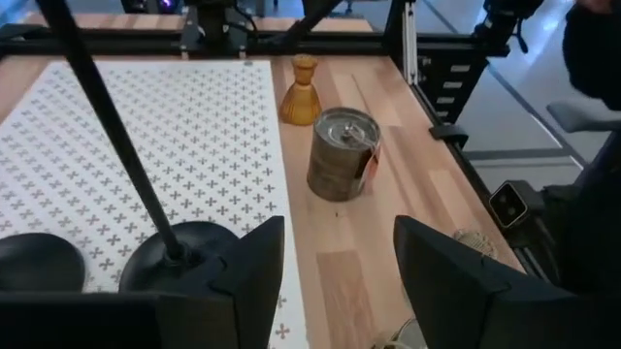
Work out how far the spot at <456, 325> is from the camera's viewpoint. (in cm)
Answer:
7
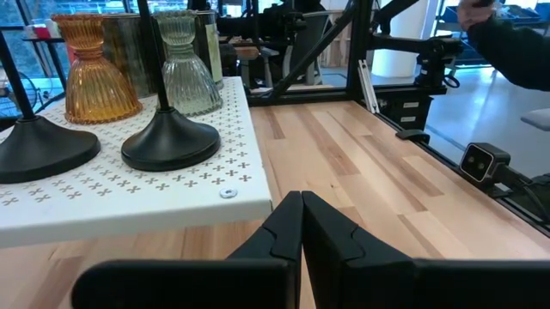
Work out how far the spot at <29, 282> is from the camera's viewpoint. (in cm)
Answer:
27
